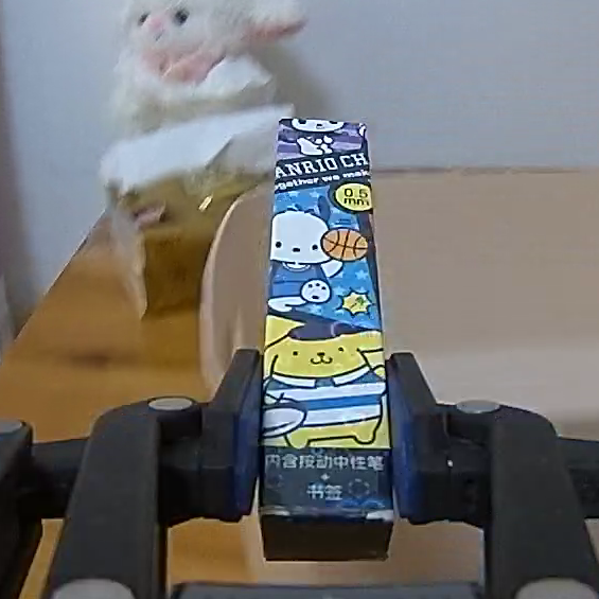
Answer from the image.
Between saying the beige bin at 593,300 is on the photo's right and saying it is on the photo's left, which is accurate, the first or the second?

The first

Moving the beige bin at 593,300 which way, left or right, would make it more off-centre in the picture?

Right

